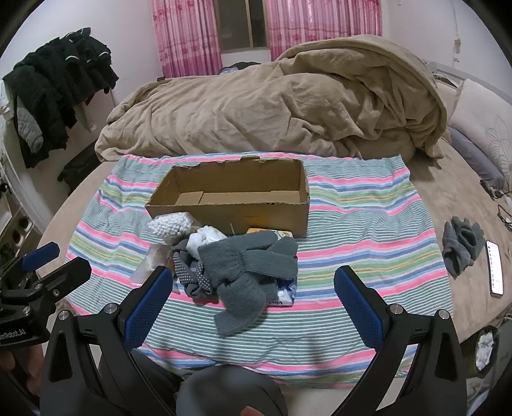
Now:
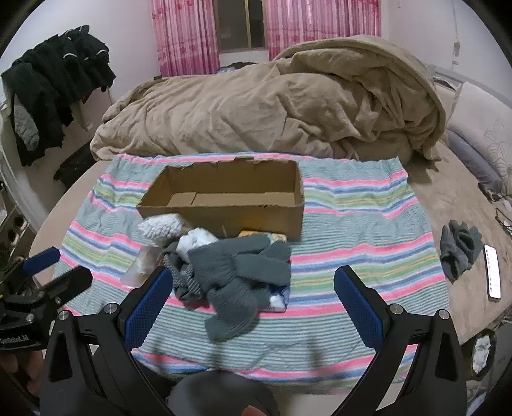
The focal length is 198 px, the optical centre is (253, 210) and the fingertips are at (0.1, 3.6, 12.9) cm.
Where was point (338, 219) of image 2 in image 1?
[342, 215]
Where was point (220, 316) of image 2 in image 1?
[230, 311]
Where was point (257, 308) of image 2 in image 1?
[265, 303]
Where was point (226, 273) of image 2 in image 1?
[235, 268]
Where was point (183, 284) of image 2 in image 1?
[193, 281]
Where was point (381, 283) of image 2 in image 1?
[384, 278]
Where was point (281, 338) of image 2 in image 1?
[288, 332]
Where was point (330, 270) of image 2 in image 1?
[335, 266]
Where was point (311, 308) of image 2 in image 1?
[317, 302]
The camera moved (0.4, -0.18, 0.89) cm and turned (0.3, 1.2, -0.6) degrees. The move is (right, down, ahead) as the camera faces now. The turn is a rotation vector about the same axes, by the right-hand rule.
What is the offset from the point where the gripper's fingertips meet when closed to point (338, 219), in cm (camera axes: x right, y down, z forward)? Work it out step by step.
Same point in image 1: (342, 215)
Lens distortion: small
Corrected for the turn = (342, 215) rotated by (-0.3, -1.2, 0.6) degrees = (337, 217)
Parallax in y = 217 - 219 = -2 px, too small to triangulate
Depth by eye ~ 31.7 cm
Right of the camera ~ 14.7 cm
Down from the camera ~ 1.5 cm
From the fingertips = (right, down, depth) - fingertips = (14.7, 1.5, 31.7) - (0.1, 3.6, 12.9) = (14.6, -2.1, 18.8) cm
Between the fingers? no
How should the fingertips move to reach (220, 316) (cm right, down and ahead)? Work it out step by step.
Same point in image 1: (230, 311)
Lens distortion: too large to triangulate
Depth by eye ~ 19.5 cm
Right of the camera ~ -3.6 cm
Down from the camera ~ 11.9 cm
From the fingertips = (right, down, depth) - fingertips = (-3.6, 11.9, 19.5) - (0.1, 3.6, 12.9) = (-3.7, 8.3, 6.6) cm
Between the fingers? no
